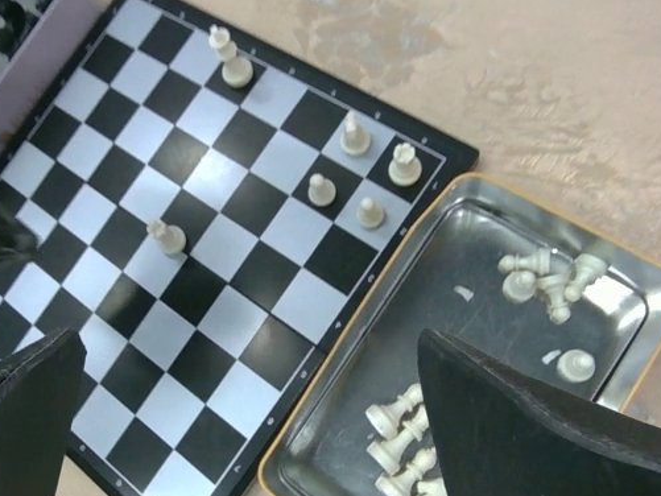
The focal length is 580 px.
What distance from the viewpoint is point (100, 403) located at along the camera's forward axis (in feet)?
1.068

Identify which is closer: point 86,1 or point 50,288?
point 50,288

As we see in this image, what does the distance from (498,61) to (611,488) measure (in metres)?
0.331

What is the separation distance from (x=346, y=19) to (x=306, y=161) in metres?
0.110

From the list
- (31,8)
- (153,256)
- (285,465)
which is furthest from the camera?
(31,8)

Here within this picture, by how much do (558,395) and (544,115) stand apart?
282 millimetres

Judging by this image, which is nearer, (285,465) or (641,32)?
(285,465)

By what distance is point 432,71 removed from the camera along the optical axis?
0.370 metres

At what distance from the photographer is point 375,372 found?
32.0 cm

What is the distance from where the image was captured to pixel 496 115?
35.6 centimetres

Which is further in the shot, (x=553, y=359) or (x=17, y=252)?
(x=553, y=359)

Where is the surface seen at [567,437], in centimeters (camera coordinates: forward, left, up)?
(8.3, -3.3, -2.7)

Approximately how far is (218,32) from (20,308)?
0.214 meters

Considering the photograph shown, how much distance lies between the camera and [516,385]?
105mm

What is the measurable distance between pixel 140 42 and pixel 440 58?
7.88 inches

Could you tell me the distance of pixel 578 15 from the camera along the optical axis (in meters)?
0.366

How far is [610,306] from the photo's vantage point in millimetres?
313

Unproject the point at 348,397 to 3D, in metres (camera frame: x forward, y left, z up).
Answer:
(0.317, -0.010, -0.083)

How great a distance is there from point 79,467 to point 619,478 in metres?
0.328

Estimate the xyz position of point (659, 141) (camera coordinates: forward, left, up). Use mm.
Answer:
(338, -176, 57)

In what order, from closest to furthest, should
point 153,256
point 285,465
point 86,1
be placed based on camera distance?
point 285,465 < point 153,256 < point 86,1

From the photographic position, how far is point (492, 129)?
354 millimetres

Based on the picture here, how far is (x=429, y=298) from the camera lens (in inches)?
12.93
